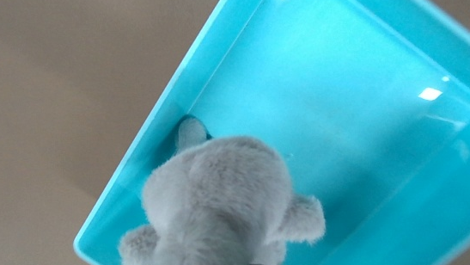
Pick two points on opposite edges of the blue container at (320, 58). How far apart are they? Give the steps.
Real size ≈ 24.4 cm
Opposite edges: (176, 73), (463, 250)
Size in pixels = sqrt((463 - 176)^2 + (250 - 73)^2) = 337 px
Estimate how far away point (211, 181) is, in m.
0.130
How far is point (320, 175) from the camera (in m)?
0.350
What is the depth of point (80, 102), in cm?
36.3
